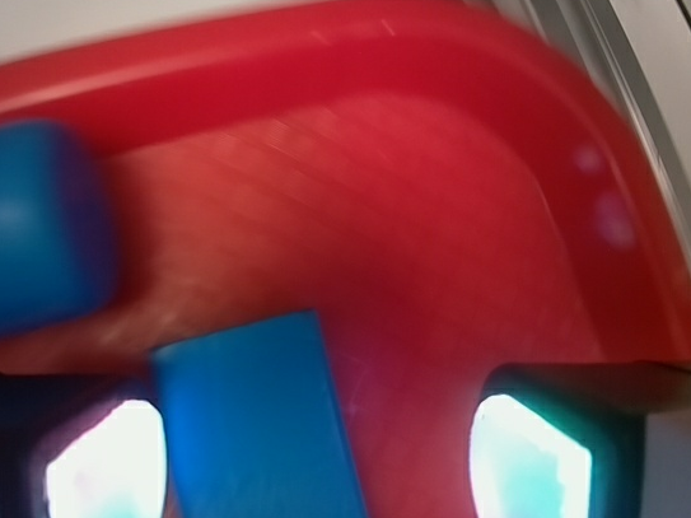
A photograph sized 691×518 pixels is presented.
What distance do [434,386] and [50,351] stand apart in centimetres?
9.2

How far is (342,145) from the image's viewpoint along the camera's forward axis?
0.360 ft

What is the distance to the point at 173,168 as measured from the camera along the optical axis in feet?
0.325

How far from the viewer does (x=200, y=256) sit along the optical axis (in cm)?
9.8

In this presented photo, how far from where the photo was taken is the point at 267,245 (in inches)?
4.02

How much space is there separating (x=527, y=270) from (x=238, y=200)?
7.8 centimetres

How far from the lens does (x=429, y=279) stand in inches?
4.33

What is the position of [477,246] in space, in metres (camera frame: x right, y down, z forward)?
(0.035, -0.003, 0.114)

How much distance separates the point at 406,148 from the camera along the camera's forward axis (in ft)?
0.373

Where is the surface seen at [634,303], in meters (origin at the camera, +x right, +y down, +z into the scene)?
(0.073, 0.011, 0.108)

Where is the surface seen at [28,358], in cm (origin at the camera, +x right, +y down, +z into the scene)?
(-7.2, 2.3, 8.7)

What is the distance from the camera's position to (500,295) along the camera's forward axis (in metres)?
0.113

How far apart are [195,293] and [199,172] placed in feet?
0.098

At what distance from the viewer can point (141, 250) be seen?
9.5cm

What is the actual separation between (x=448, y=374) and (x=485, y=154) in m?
0.060

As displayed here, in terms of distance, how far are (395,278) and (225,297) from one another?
0.139 ft

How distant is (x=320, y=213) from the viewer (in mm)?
106

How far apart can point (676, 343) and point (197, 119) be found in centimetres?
12.8
